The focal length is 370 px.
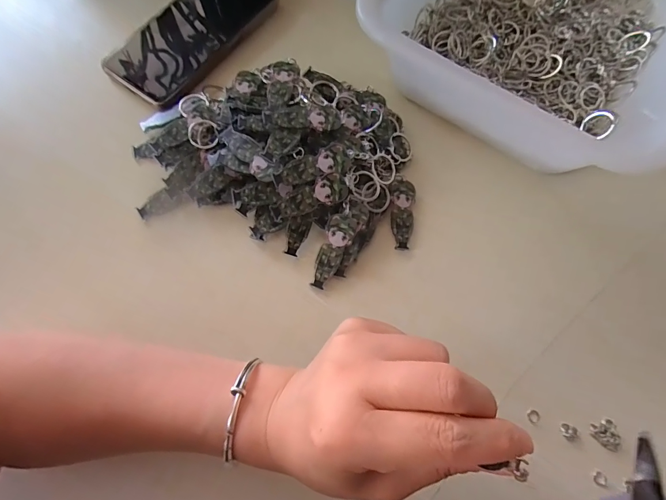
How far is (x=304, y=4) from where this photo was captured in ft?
1.264

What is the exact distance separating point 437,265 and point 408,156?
97mm

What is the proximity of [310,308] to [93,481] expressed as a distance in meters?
0.175

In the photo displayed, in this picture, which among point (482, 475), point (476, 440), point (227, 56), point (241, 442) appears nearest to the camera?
point (476, 440)

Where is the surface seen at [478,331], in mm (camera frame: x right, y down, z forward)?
(108, 60, 275)

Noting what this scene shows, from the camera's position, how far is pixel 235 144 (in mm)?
291

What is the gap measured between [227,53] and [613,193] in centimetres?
37.0

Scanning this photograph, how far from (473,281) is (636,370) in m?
0.132

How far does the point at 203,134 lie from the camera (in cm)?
31.3

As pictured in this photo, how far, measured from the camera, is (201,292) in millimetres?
278

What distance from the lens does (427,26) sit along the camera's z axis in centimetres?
33.9

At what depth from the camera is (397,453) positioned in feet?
0.428

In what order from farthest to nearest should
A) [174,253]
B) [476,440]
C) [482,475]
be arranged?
[174,253], [482,475], [476,440]

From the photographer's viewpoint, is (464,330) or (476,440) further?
(464,330)

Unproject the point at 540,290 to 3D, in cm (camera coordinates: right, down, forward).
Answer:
(16.2, 3.1, 28.9)

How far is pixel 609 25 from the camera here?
362 mm

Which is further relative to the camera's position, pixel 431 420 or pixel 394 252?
pixel 394 252

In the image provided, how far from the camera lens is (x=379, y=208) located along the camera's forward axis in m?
0.298

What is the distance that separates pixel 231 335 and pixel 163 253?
8.7 cm

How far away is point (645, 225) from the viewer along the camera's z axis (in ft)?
1.023

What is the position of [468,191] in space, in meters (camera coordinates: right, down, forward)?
(0.114, -0.049, 0.314)

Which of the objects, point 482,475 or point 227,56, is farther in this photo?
point 227,56

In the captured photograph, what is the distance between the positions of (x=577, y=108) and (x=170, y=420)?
401 mm
